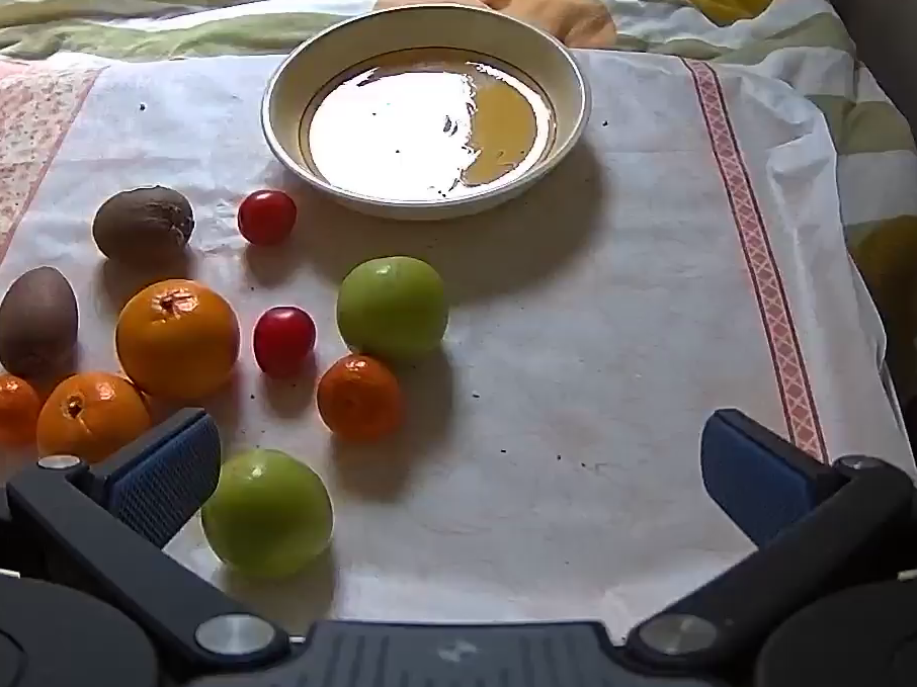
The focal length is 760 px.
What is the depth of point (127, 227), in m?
0.39
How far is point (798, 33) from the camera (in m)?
0.79
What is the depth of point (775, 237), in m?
0.42
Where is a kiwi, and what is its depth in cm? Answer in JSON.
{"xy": [35, 325], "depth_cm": 35.1}
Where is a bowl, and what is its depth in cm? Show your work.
Position in the image: (423, 110)
Edge pixels: (262, 111), (588, 111)
Size in the image = 588 - 262 = 326 px
True size ≈ 19.9 cm
Distance from the camera = focal length * true size / size in the image = 760 * 19.9 / 326 = 46.4 cm
